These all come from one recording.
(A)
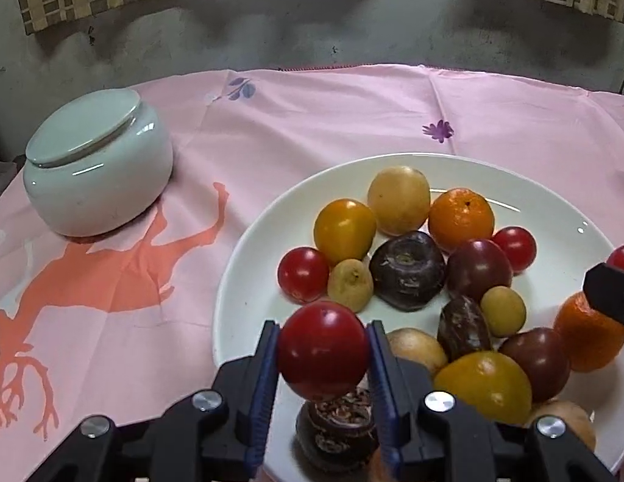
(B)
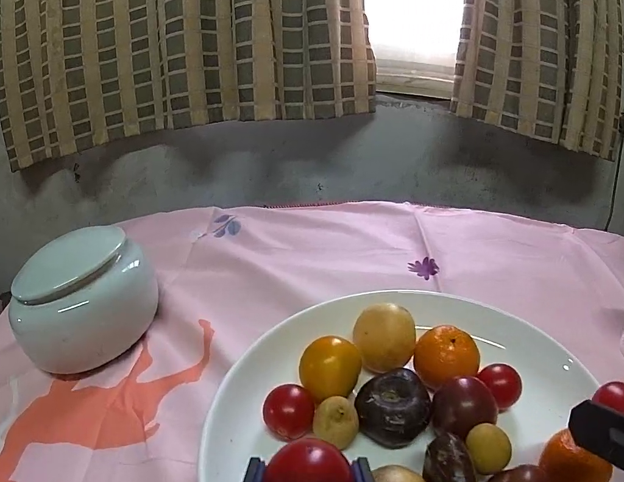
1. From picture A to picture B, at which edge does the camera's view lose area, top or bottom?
bottom
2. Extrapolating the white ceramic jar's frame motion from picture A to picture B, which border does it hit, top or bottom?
bottom
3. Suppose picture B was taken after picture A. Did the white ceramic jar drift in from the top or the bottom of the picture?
the top
